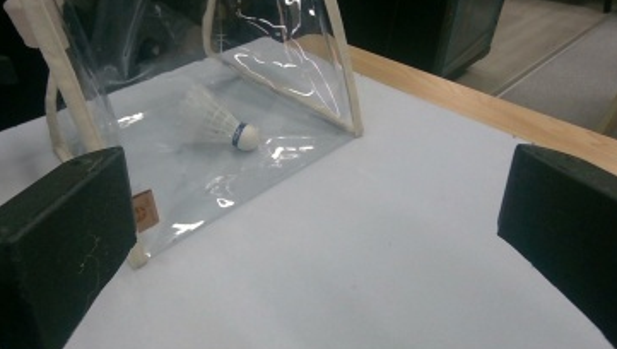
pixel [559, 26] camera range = 241.7 centimetres
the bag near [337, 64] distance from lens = 37.4 centimetres
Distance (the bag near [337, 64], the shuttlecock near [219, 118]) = 14.0 centimetres
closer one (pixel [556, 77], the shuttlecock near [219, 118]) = the shuttlecock near [219, 118]
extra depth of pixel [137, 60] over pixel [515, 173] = 29.2 centimetres
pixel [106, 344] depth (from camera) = 22.9 centimetres
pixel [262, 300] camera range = 25.2 centimetres
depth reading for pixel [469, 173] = 34.6 centimetres
